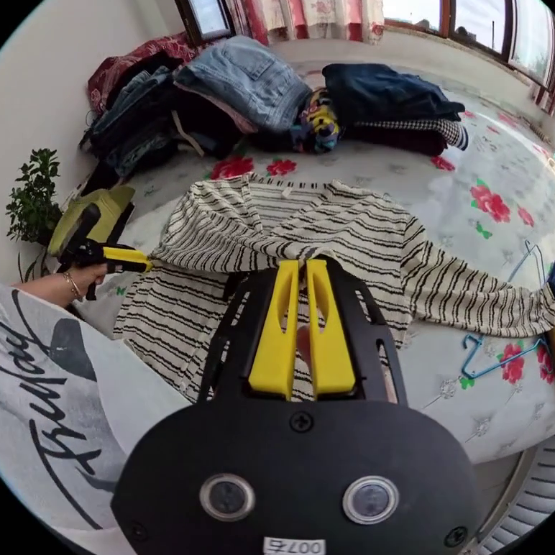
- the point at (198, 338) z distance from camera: 316 mm.
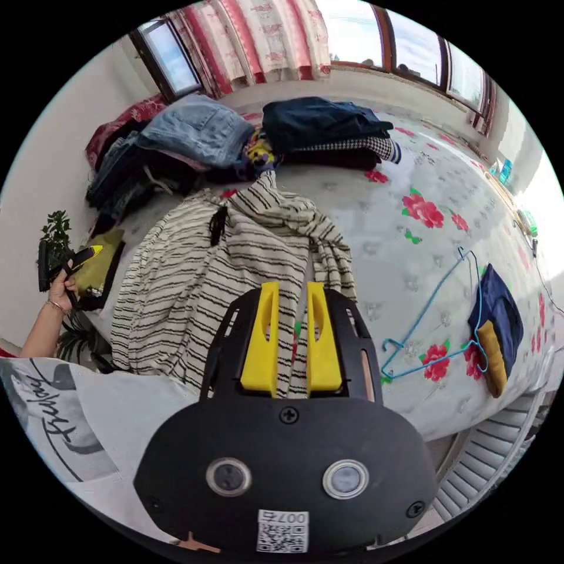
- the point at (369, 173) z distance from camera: 388 mm.
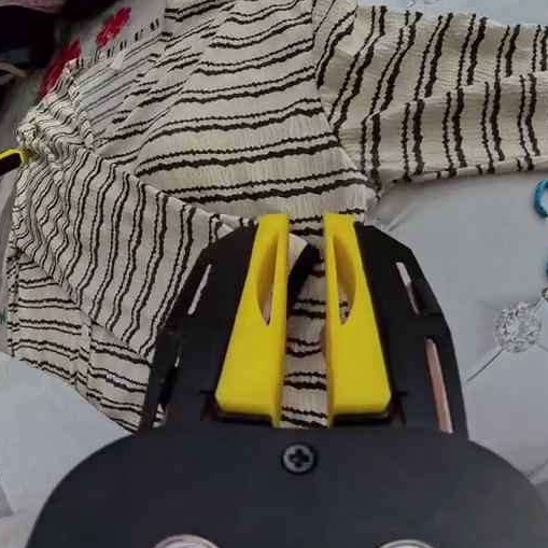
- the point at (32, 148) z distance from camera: 348 mm.
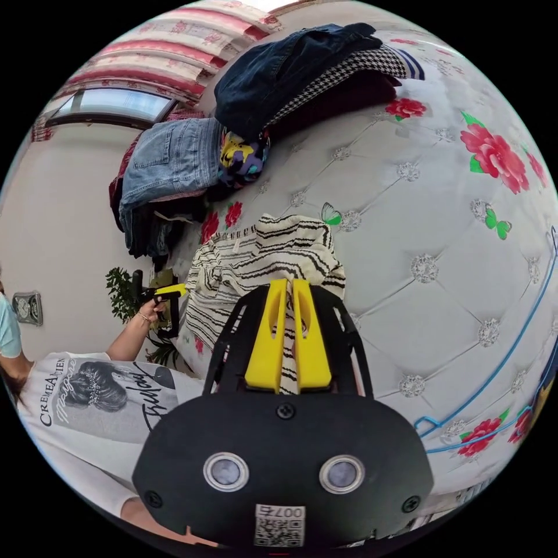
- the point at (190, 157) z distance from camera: 314 mm.
